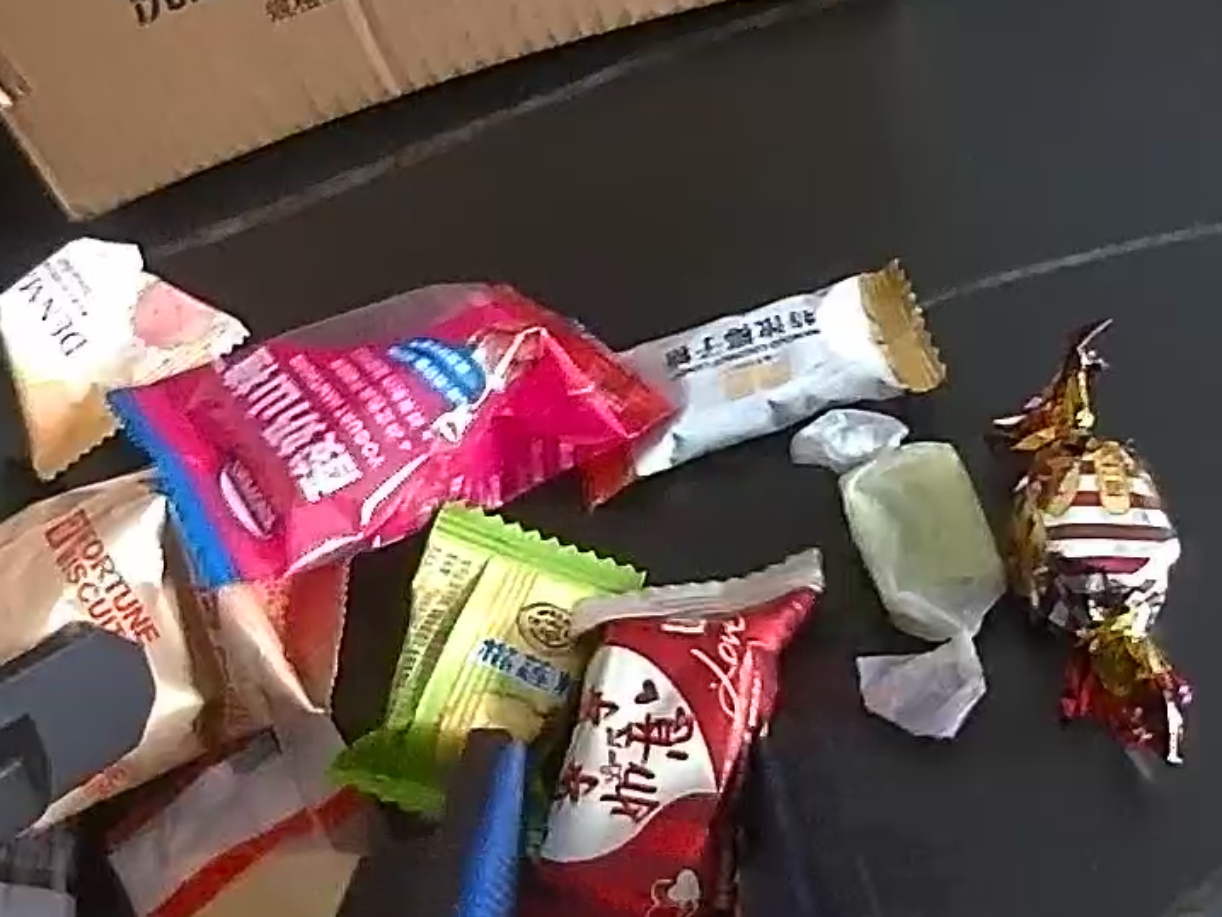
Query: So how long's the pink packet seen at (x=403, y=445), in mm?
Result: 69 millimetres.
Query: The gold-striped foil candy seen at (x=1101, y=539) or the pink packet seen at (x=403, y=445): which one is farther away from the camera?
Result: The pink packet is the farther one.
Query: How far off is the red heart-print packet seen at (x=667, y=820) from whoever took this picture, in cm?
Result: Depth: 10.9 centimetres.
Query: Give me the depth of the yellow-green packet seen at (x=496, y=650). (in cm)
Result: Looks like 13.5 centimetres.
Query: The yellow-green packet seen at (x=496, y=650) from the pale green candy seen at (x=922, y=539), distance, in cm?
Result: That's roughly 5.8 centimetres.
